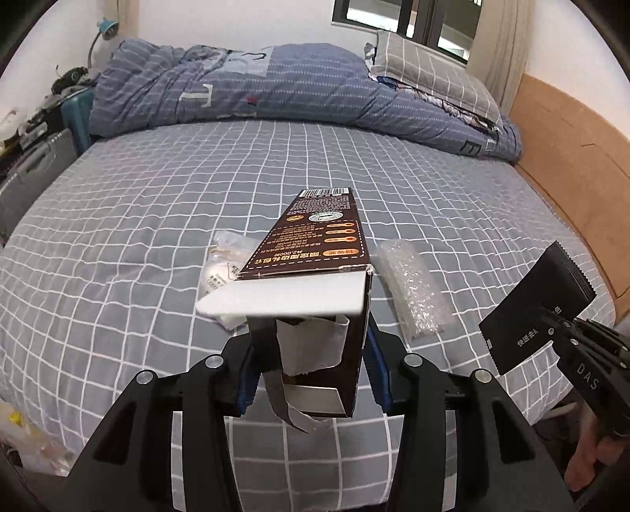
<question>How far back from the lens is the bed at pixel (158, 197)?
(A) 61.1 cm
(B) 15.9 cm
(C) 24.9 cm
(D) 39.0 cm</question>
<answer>D</answer>
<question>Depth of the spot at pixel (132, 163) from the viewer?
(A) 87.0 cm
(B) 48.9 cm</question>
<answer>B</answer>
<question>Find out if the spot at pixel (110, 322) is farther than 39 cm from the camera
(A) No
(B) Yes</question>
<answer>A</answer>
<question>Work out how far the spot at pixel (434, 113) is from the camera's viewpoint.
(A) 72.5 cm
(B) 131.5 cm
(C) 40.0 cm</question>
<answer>A</answer>
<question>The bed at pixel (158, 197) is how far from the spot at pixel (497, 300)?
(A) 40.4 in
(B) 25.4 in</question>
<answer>B</answer>
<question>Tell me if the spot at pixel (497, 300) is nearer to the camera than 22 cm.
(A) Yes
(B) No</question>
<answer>B</answer>
